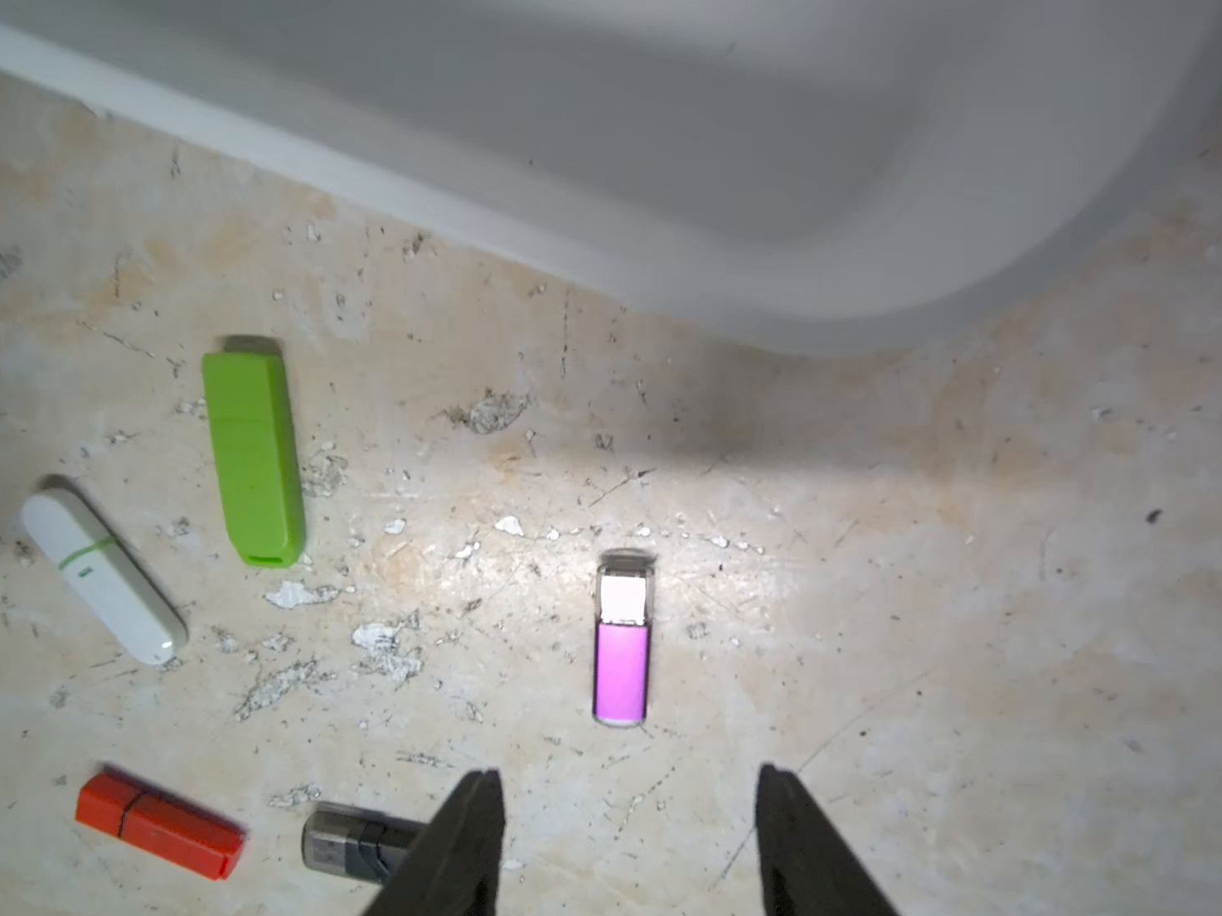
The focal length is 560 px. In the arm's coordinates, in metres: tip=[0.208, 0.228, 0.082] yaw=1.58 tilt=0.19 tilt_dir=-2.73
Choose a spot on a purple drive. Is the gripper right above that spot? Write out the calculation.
Purple drive: pixel (623, 568)
Going straight down, the gripper lands at: (629, 600)
Gap right in the image ≈ -0.003 m
Gap up in the image ≈ 0.007 m
Image right, in the arm's axes = (cos(yaw), sin(yaw)) = (cos(1.58), sin(1.58)) = (-0.009, 1.000)
Image up, in the arm's axes = (-sin(yaw), cos(yaw)) = (-1.000, -0.009)
Move = gap right · image right + gap up · image up = -0.003 · (-0.009, 1.000) + 0.007 · (-1.000, -0.009) = (-0.007, -0.003) m
New position = tip + move = (0.208, 0.228) + (-0.007, -0.003) = (0.201, 0.225) m
Distance to move = √((-0.007)² + (-0.003)²) = 0.008 m
Lined up (within 0.02 m)? 0.008 < 0.02, so yes
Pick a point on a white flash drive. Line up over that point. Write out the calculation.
White flash drive: pixel (65, 526)
Going straight down, the gripper lands at: (629, 600)
Gap right in the image ≈ -0.169 m
Gap up in the image ≈ 0.019 m
Image right, in the arm's axes = (cos(yaw), sin(yaw)) = (cos(1.58), sin(1.58)) = (-0.009, 1.000)
Image up, in the arm's axes = (-sin(yaw), cos(yaw)) = (-1.000, -0.009)
Move = gap right · image right + gap up · image up = -0.169 · (-0.009, 1.000) + 0.019 · (-1.000, -0.009) = (-0.017, -0.169) m
New position = tip + move = (0.208, 0.228) + (-0.017, -0.169) = (0.191, 0.059) m
Distance to move = √((-0.017)² + (-0.169)²) = 0.170 m
Lined up before the move (within 0.02 m)? 0.170 ≥ 0.02, so no
